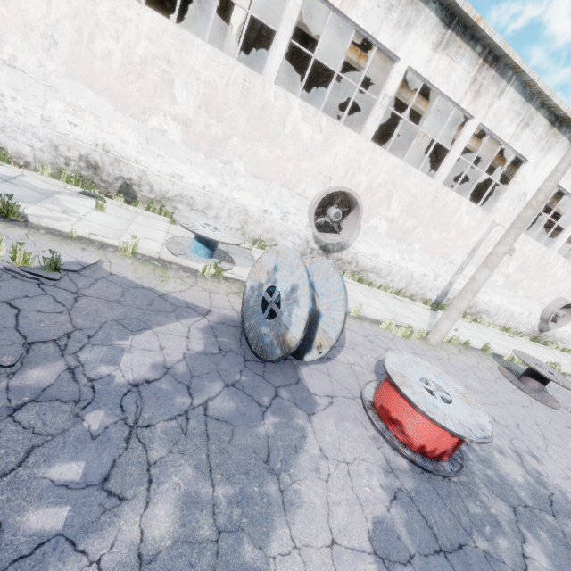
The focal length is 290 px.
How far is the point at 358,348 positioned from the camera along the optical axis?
7.48 m

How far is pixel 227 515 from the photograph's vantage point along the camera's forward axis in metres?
2.90

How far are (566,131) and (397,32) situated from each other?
9593 mm

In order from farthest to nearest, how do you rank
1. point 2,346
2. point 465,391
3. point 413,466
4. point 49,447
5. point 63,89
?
point 63,89
point 465,391
point 413,466
point 2,346
point 49,447

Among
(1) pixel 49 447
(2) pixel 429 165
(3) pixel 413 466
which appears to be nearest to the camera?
(1) pixel 49 447

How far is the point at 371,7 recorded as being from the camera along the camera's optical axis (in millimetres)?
8961

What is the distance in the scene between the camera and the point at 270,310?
17.0 ft

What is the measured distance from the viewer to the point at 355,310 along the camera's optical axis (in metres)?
9.45

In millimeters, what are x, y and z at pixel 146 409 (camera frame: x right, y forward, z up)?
(-1711, 3521, -1535)

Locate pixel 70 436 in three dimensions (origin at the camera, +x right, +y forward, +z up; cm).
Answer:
(-220, 292, -155)

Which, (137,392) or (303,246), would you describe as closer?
(137,392)

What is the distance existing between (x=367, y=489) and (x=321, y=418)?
1.11 m

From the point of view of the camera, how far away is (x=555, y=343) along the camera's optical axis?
20734 millimetres

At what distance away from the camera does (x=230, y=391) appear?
4355mm

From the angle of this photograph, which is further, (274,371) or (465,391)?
(465,391)

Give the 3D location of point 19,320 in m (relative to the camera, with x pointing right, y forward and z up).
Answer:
(-3.61, 3.88, -0.48)

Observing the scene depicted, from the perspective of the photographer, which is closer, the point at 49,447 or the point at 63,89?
the point at 49,447

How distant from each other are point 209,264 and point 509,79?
1349cm

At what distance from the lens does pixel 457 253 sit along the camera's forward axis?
574 inches

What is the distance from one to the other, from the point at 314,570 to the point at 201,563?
112 cm

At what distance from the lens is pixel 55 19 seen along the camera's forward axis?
7.44 m

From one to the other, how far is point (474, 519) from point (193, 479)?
4117 mm

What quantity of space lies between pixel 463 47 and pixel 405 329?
10213mm
